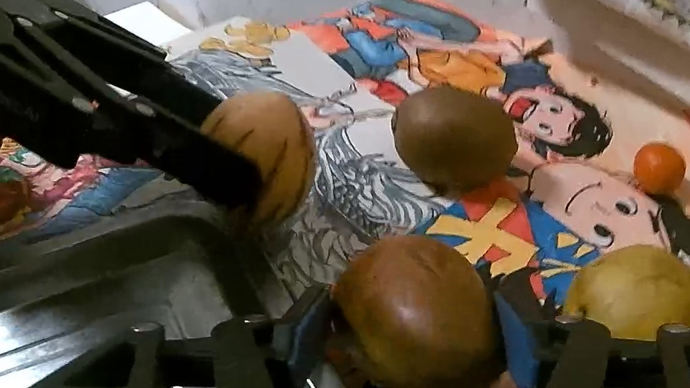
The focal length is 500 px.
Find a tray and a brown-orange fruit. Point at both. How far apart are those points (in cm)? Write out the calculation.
Tray: at (13, 325), depth ~ 15.7 cm
Brown-orange fruit: at (417, 309), depth ~ 12.7 cm
Offset across the image ~ 17.6 cm
Depth offset = 15.7 - 12.7 = 3.0 cm
Distance = sqrt(offset across the image**2 + depth offset**2) = sqrt(17.6**2 + 3.0**2) = 17.9 cm
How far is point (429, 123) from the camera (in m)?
0.243
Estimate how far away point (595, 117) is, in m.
0.336
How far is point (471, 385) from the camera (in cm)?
12.6
